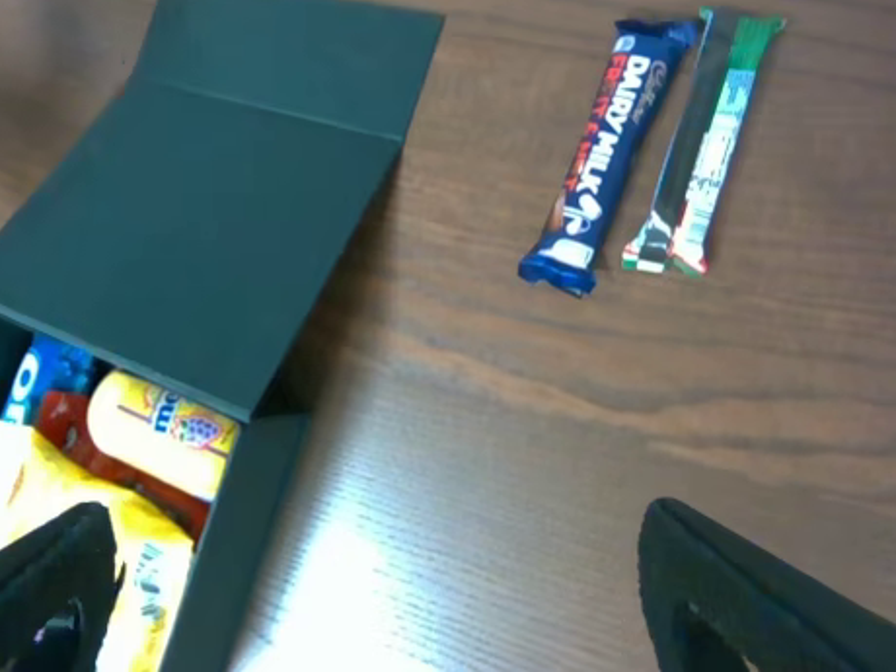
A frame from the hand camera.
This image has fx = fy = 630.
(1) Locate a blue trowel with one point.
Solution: Not in frame.
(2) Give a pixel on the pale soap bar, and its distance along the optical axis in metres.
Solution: No pale soap bar in this image.
(3) How far left or right should I steer the arm to line up with the Dairy Milk bar at [606, 150]?
Solution: 0.117 m to the right.
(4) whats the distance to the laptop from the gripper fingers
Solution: Laptop not visible.
